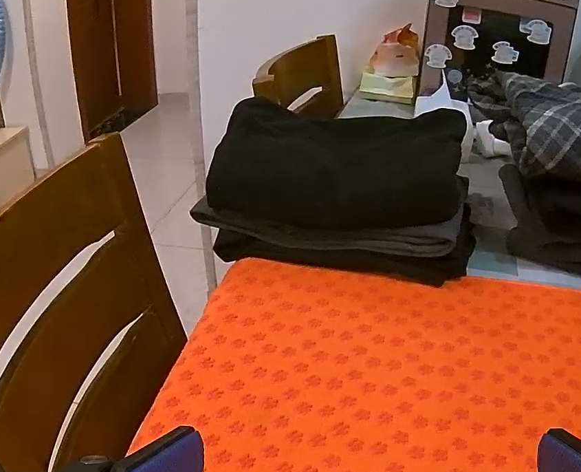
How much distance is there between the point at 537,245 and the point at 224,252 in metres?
0.344

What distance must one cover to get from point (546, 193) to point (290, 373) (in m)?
0.315

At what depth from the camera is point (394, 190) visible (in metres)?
0.492

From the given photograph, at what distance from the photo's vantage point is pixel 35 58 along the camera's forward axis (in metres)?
2.442

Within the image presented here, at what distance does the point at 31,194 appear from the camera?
1.548 feet

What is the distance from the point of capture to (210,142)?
137.1 centimetres

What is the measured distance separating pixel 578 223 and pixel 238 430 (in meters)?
0.398

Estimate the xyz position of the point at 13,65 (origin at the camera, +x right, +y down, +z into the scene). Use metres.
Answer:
(-1.576, -0.981, 2.463)

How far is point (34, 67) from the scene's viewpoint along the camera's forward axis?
2.465m

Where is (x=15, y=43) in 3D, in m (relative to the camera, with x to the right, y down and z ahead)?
(-1.541, -1.083, 2.390)

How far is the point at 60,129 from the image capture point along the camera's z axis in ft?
9.240

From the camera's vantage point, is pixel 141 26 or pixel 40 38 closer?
pixel 40 38

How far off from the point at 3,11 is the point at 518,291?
2866mm

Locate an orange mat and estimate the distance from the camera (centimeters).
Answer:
(449, 378), 40.0 centimeters

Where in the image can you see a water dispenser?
(500,14)

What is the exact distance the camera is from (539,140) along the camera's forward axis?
450 mm

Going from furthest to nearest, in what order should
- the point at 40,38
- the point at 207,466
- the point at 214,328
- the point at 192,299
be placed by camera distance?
the point at 40,38 > the point at 192,299 > the point at 214,328 > the point at 207,466

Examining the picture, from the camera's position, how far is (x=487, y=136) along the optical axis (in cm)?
77.9

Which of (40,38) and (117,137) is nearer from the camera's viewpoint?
(117,137)
